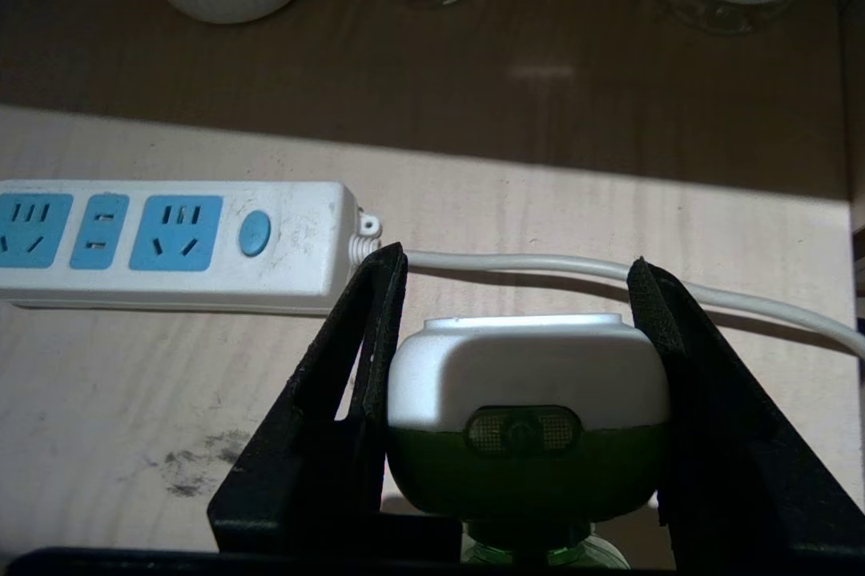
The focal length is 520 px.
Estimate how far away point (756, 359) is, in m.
0.215
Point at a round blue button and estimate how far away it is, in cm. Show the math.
Location: (254, 233)
Endpoints: (247, 255), (262, 211)
Size in the image = √((262 − 247)² + (255 − 211)²) = 46 px
Physical size ≈ 1.9 cm
Depth = focal length × physical size ÷ size in the image = 520 × 1.9 ÷ 46 = 21.5 cm
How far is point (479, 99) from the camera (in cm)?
25.9
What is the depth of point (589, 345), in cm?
8.0
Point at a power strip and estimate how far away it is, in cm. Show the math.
Location: (226, 246)
Endpoints: (169, 309), (171, 182)
Size in the image = √((171 − 169)² + (309 − 182)²) = 127 px
Physical size ≈ 5.5 cm
Depth = focal length × physical size ÷ size in the image = 520 × 5.5 ÷ 127 = 22.5 cm
